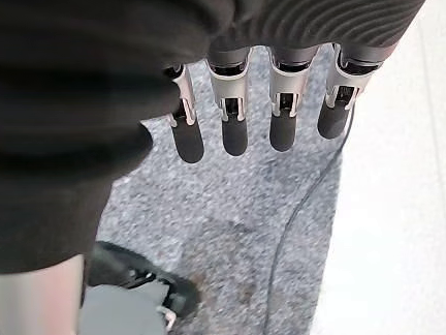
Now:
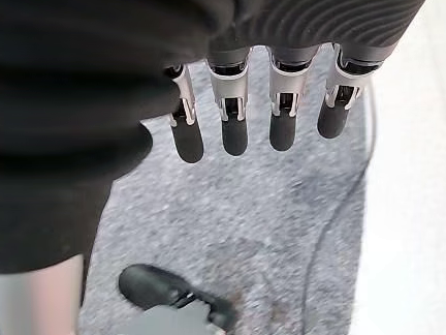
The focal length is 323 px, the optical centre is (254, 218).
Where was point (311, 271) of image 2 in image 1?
[280, 252]
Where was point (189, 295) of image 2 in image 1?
[148, 275]
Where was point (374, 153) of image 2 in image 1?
[351, 130]
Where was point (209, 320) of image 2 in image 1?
[167, 301]
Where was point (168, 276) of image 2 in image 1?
[128, 255]
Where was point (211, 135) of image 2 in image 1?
hidden
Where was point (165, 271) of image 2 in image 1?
[125, 249]
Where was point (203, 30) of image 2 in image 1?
on the gripper
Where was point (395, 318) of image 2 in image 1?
[362, 301]
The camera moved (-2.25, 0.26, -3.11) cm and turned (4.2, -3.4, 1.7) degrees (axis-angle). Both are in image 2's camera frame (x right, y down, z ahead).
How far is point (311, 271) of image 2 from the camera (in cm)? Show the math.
In image 1: (280, 252)
Lens distortion: small
With the camera's turn undone = (280, 252) rotated by (-4.2, 3.4, -1.7) degrees = (301, 275)
Disparity in x = 301 - 311 = -10 px
Pixels from centre = 301 - 254 = 47 px
Depth = (focal length * move right - pixels from centre * move ahead) / disparity = (323 * (-2.25) - 47 * (-3.11)) / (-10) = (-726.75 - (-146.17)) / (-10) = -580.58 / (-10) = 58.1 cm
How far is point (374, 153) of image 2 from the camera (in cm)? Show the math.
In image 1: (351, 130)
Lens distortion: small
With the camera's turn undone = (351, 130) rotated by (-4.2, 3.4, -1.7) degrees = (368, 150)
Disparity in x = 368 - 374 = -6 px, too small to triangulate
Estimated depth: about 65.0 cm
